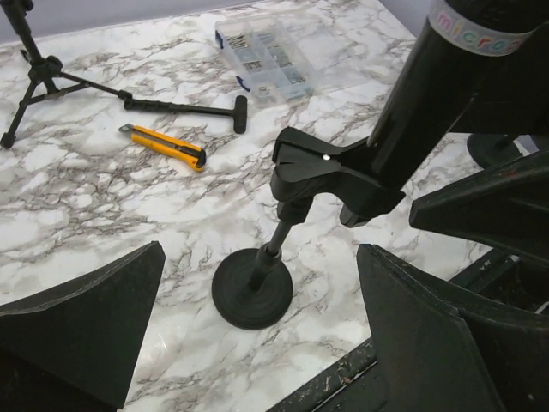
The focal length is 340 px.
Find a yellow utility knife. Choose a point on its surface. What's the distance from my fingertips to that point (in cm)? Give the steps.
Where the fingertips would meet: pixel (262, 252), depth ≈ 14.9 cm
Yellow utility knife: pixel (162, 146), depth ≈ 52.0 cm
Forward = object depth - fingertip depth = 52.0 - 14.9 = 37.1 cm
Right of the fingertips ≈ -17.1 cm
Down from the fingertips ≈ -11.8 cm
Distance = sqrt(forward^2 + right^2 + down^2) = sqrt(37.1^2 + (-17.1)^2 + (-11.8)^2) = 42.5 cm
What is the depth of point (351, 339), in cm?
45.5
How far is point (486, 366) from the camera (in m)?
0.060
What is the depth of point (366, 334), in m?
0.462
